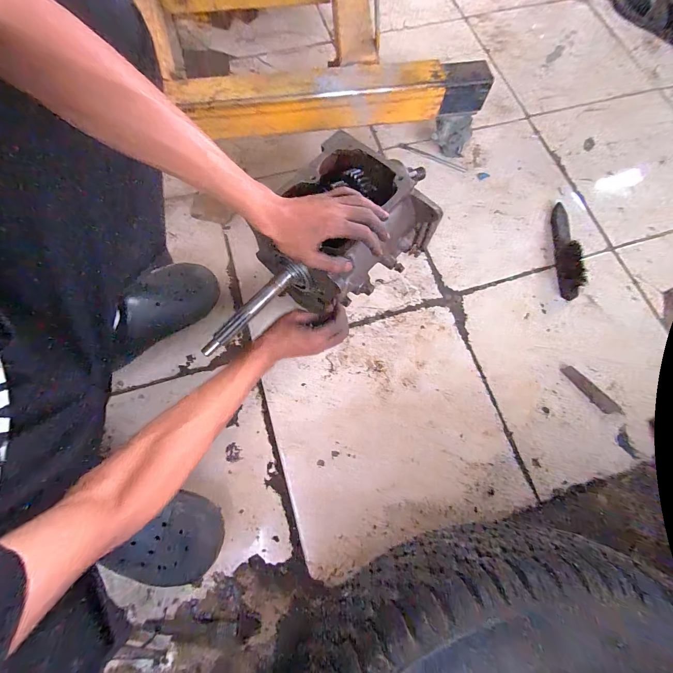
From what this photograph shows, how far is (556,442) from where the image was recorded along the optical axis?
1.777 ft

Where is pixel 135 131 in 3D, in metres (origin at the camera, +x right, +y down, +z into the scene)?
(-0.179, -0.183, 0.270)

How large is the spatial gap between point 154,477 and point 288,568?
30.3 cm

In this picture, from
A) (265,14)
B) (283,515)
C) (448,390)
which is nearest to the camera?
(283,515)

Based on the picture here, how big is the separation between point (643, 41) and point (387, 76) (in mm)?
935

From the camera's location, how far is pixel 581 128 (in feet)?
2.502

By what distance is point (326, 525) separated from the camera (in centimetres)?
49.9

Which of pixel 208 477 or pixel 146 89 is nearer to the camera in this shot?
pixel 146 89

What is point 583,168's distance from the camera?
73.2 cm

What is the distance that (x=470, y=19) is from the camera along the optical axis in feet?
2.913

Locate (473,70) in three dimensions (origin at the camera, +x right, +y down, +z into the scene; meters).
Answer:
(0.264, -0.513, 0.586)

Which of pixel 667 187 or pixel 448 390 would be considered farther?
pixel 667 187

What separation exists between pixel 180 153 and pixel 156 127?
1.01 inches

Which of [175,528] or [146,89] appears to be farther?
[175,528]

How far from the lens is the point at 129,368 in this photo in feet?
1.855

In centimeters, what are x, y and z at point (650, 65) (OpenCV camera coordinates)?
(87.8, -75.6, 84.9)

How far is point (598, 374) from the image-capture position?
57.5 cm

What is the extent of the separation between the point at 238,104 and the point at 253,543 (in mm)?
756

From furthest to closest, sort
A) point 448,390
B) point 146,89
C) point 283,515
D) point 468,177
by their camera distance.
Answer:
point 468,177 > point 448,390 > point 283,515 > point 146,89

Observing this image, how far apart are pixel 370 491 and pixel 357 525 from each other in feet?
0.184

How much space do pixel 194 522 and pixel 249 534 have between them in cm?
9.6

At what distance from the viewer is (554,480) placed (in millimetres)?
525

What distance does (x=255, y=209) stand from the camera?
13.62 inches
